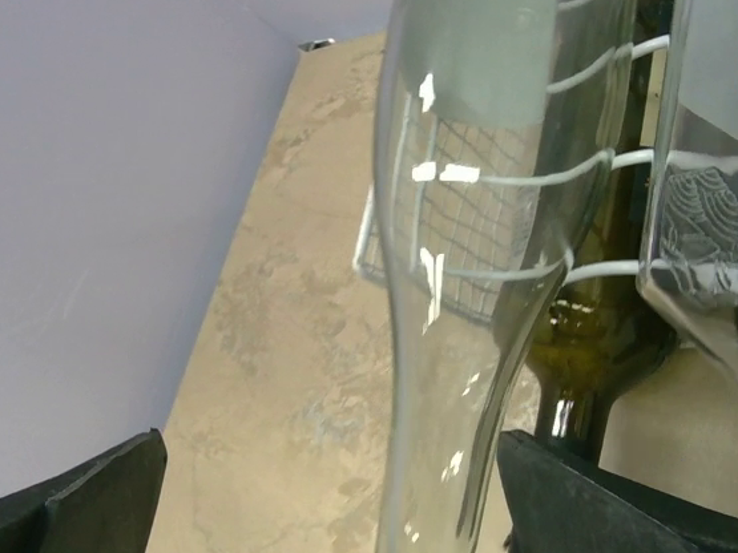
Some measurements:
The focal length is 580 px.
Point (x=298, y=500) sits 41.4 centimeters from the camera.
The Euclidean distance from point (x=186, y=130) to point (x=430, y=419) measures 49.8 centimeters.
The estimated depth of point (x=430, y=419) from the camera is 17.5 centimeters.
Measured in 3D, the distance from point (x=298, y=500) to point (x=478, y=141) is 32.3 centimeters.
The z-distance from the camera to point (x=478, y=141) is 17.8 centimeters.
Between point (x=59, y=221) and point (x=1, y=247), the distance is 5.3 centimeters.
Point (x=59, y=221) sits 51.9 centimeters from the camera.
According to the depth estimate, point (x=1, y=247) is 49.1 centimeters from the camera.
